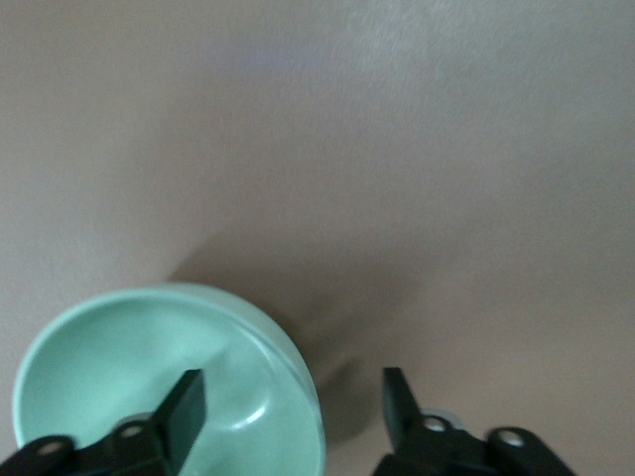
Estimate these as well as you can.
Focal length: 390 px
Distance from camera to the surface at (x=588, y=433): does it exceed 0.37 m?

no

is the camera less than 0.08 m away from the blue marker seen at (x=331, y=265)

blue marker not found

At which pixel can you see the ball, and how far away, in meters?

no ball in view

